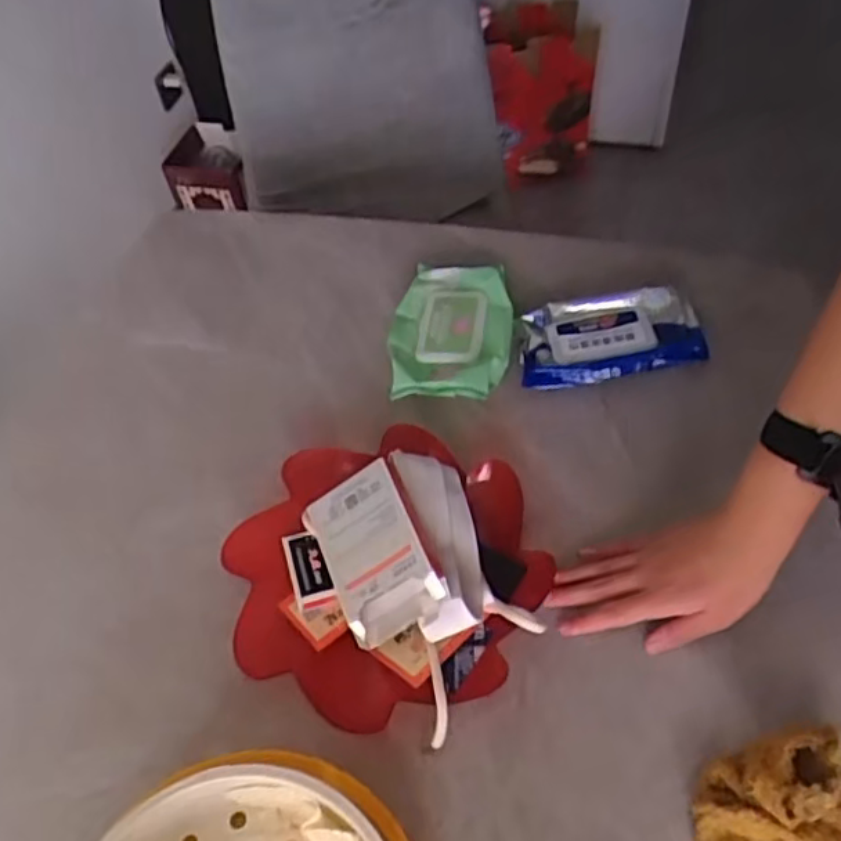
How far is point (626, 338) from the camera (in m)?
0.717
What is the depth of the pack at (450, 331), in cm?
74.5
